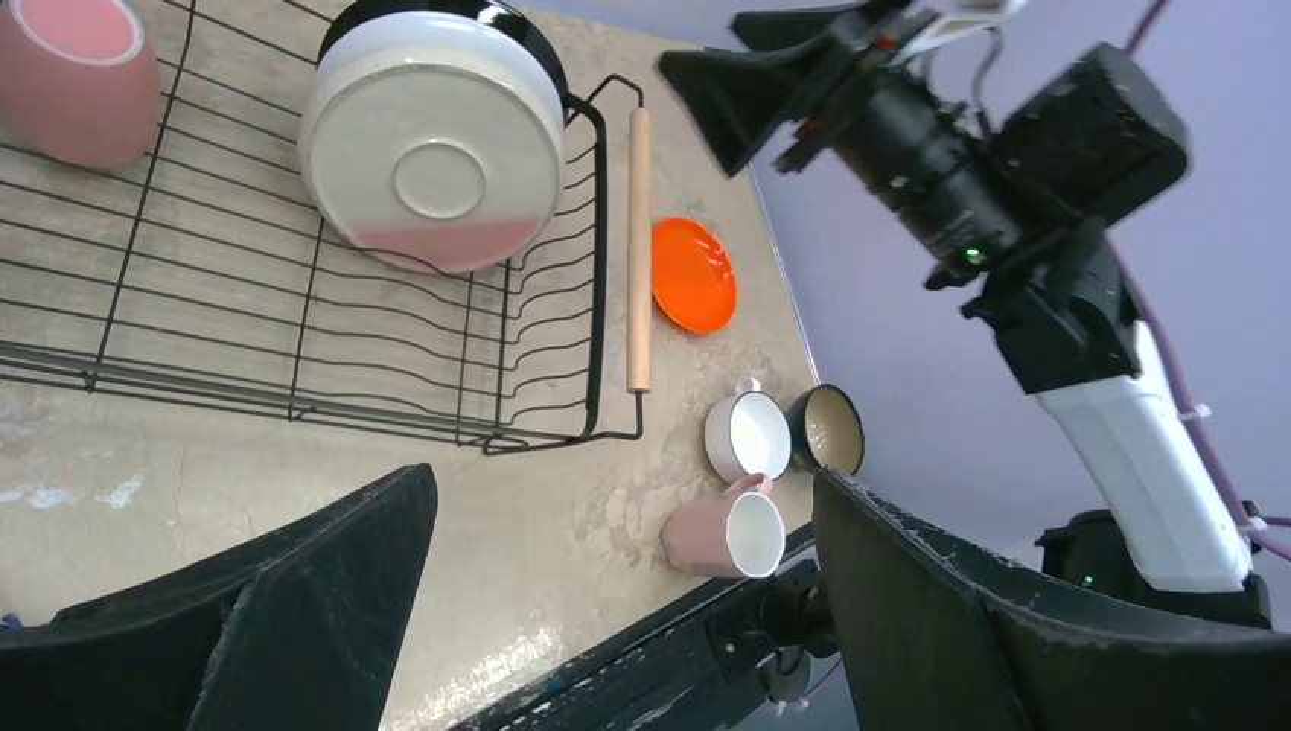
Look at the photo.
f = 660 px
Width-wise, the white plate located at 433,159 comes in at 19.8 centimetres.
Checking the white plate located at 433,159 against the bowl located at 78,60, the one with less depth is the bowl.
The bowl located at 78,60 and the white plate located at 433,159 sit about 21.1 centimetres from each other.
